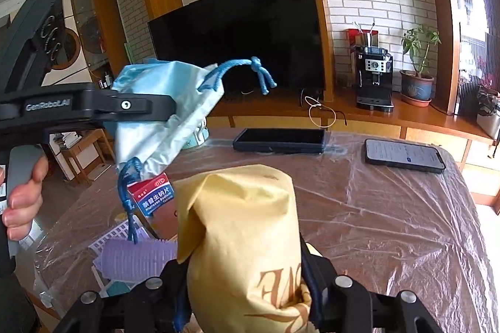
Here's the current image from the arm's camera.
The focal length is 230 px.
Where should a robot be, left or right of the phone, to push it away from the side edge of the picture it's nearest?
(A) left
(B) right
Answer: (B) right
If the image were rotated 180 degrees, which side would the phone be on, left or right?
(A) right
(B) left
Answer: (B) left
